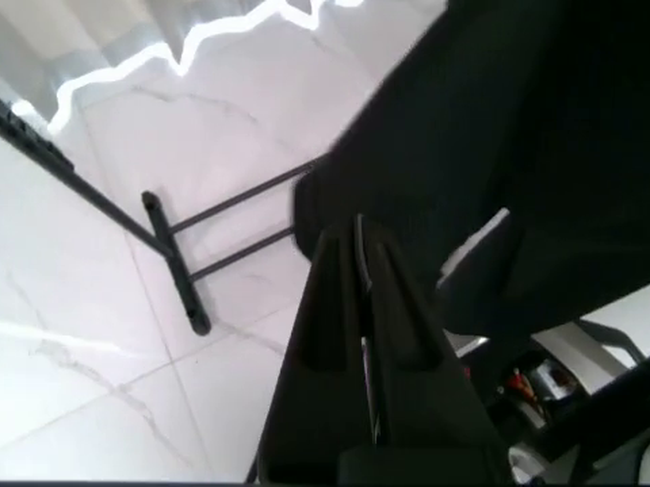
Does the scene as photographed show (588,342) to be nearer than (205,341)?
Yes

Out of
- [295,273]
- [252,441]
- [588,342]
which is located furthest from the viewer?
[295,273]

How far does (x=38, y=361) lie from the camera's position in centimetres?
100.6

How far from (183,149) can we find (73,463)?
78.9 centimetres

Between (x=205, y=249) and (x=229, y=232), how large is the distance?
0.243ft

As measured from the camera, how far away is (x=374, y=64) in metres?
1.249

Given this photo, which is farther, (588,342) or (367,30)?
(367,30)

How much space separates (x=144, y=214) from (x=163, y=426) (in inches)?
20.48

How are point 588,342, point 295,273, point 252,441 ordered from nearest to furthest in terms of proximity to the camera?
point 588,342 → point 252,441 → point 295,273

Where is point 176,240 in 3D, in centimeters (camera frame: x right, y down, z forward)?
(-37.2, -0.8, 109.8)

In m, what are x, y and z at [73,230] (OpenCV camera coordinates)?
(-0.644, -0.033, 1.110)

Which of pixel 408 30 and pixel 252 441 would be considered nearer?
pixel 252 441

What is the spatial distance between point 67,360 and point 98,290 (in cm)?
17.5

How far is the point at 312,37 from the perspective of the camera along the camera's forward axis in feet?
4.207

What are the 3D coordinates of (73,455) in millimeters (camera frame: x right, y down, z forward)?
(-548, 463, 938)

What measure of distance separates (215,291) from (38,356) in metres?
0.439

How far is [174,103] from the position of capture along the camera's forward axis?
4.007 feet

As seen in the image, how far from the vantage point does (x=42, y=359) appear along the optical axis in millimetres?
1007

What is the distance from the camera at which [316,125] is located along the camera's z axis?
1.192m

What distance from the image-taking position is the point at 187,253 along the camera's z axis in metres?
1.086

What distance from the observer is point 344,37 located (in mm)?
1280

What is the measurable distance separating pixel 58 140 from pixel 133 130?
0.208 metres

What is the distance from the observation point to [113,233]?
1105 millimetres
